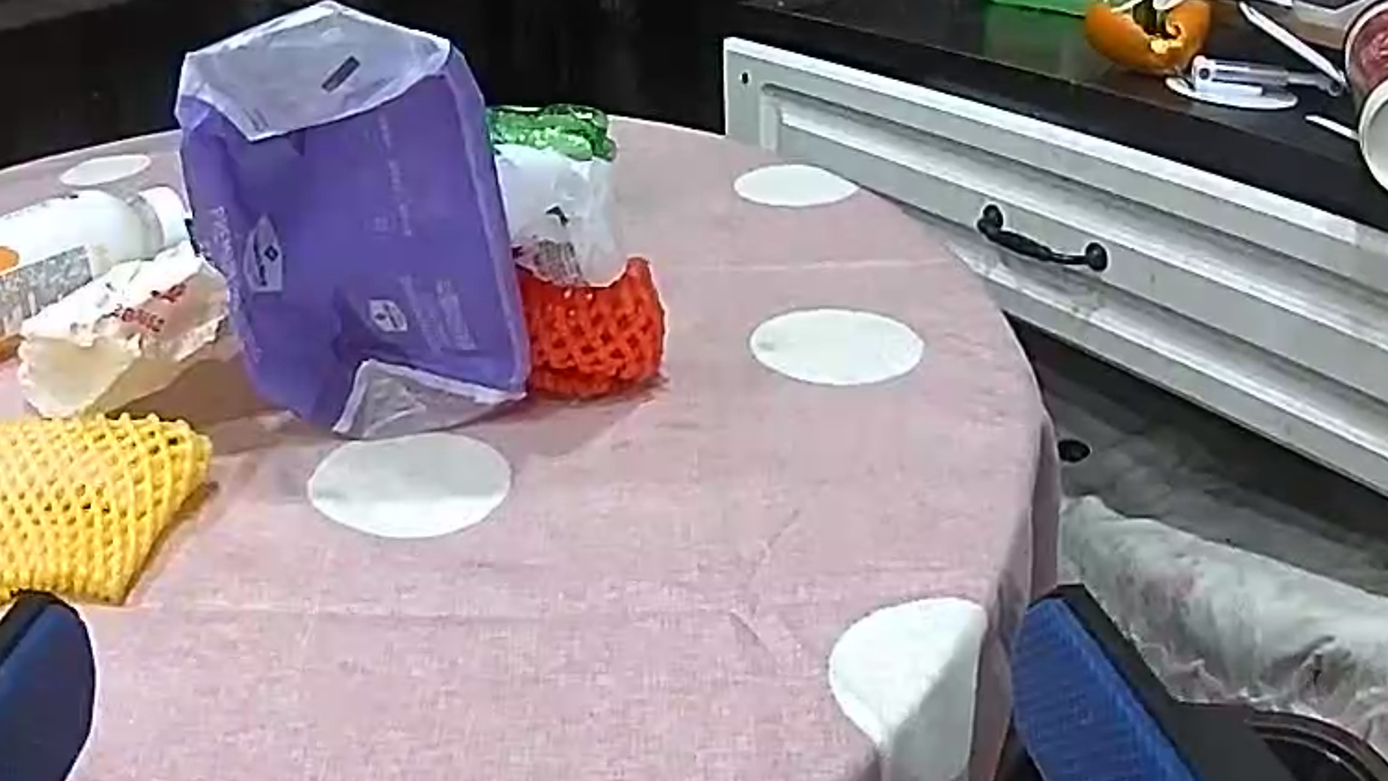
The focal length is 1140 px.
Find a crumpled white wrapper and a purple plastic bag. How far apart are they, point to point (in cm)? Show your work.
Crumpled white wrapper: pixel (117, 332), depth ≈ 38.0 cm
Purple plastic bag: pixel (348, 221), depth ≈ 36.8 cm
Offset across the image ≈ 9.4 cm
Depth offset = 38.0 − 36.8 = 1.2 cm
Straight-line distance = √(offset across the image² + depth offset²) = √(9.4² + 1.2²) = 9.5 cm
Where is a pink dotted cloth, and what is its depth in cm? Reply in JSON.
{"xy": [644, 572], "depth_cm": 33.4}
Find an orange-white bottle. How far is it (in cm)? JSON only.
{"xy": [34, 258], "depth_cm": 49.4}
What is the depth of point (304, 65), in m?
0.324
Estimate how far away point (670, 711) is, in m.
0.279
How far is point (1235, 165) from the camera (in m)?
0.602
